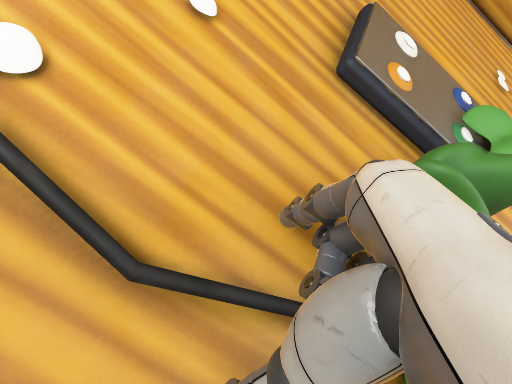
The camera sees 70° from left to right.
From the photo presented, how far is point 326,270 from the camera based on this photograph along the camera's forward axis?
6.55 inches

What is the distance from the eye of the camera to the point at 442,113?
15.67 inches

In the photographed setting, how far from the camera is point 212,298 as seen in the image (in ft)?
0.61

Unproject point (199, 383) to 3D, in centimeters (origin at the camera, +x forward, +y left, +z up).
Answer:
(18.2, 2.8, -9.5)

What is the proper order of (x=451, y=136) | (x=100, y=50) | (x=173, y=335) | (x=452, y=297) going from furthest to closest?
1. (x=451, y=136)
2. (x=100, y=50)
3. (x=173, y=335)
4. (x=452, y=297)

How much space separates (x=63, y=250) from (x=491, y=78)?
2.338 ft

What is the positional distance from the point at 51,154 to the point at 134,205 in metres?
0.05

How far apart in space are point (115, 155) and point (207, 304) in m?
0.10

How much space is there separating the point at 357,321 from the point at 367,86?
0.31m

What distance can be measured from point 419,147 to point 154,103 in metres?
0.28

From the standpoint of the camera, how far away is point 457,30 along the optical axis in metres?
0.64

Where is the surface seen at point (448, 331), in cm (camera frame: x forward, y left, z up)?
(7.2, -3.8, -2.7)

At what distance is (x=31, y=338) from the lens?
6.06 inches

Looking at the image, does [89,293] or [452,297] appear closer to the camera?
[452,297]

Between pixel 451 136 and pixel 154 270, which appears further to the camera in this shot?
pixel 451 136

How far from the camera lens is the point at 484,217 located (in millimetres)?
99

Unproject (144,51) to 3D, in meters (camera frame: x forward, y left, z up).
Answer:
(0.248, 0.075, 0.094)

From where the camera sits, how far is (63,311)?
16.4 cm

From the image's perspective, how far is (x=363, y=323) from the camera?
9.1 cm

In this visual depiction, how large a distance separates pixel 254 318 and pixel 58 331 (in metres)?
0.10

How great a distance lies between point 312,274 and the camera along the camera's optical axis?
168 millimetres

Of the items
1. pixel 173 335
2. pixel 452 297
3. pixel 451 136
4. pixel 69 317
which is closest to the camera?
pixel 452 297

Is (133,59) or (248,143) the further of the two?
(248,143)
